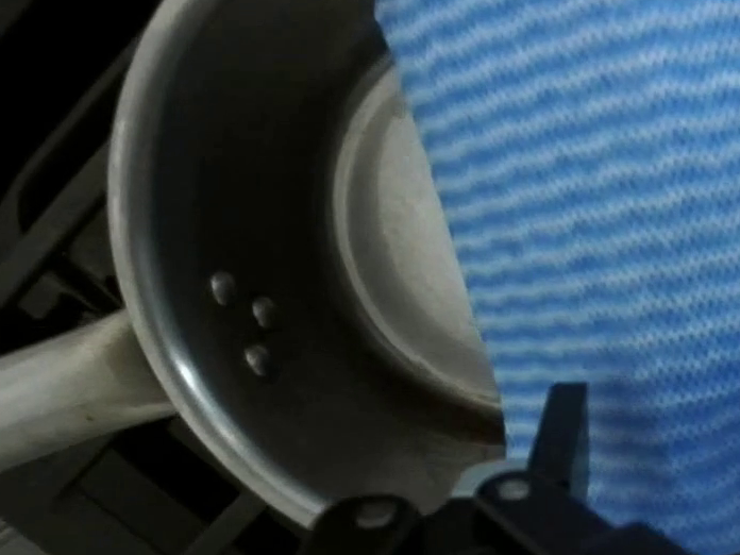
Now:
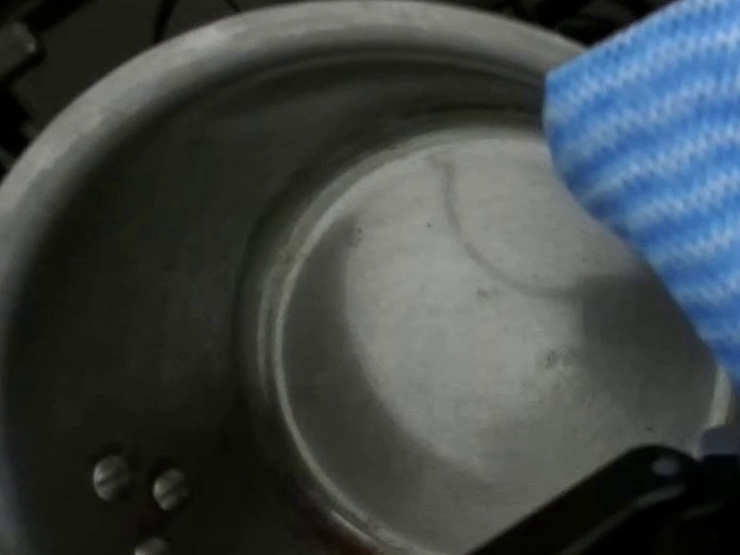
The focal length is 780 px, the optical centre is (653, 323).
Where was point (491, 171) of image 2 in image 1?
hidden
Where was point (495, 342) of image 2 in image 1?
out of view
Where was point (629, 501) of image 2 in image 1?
on the gripper
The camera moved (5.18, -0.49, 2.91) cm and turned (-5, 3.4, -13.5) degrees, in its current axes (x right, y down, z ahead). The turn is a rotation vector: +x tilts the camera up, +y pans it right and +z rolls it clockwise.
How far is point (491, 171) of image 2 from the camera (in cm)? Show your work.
Match in image 1: hidden, so can't triangulate
Depth: about 18.7 cm
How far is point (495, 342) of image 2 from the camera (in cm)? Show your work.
Match in image 1: out of view, so can't triangulate
Depth: about 19.9 cm
